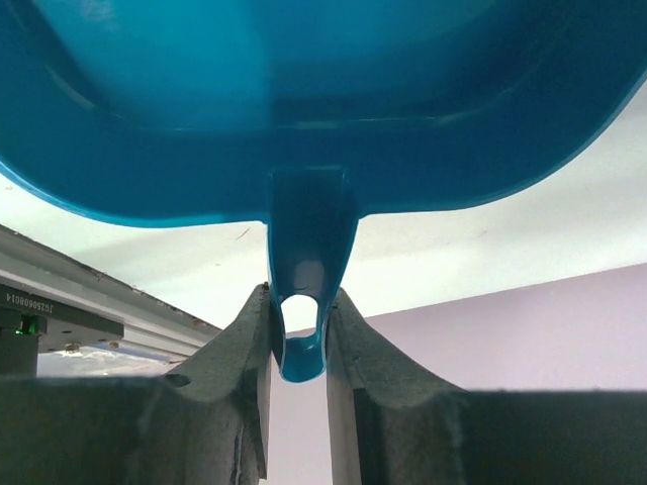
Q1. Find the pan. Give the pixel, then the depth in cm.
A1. (x=278, y=101), 10.2 cm

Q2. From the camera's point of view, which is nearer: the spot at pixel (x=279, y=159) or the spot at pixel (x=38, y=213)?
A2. Closer: the spot at pixel (x=279, y=159)

